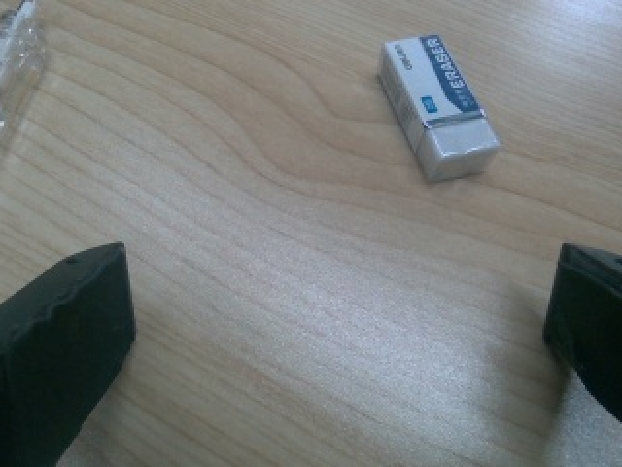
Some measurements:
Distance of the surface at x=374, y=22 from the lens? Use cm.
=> ~14.4 cm.
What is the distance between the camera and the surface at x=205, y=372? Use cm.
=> ~9.3 cm.
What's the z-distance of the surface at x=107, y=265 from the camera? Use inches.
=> ~2.9 in.
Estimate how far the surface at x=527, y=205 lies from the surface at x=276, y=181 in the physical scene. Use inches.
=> ~2.6 in.
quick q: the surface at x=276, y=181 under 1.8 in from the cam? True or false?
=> False.
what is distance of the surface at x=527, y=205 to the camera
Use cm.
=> ~11.3 cm.
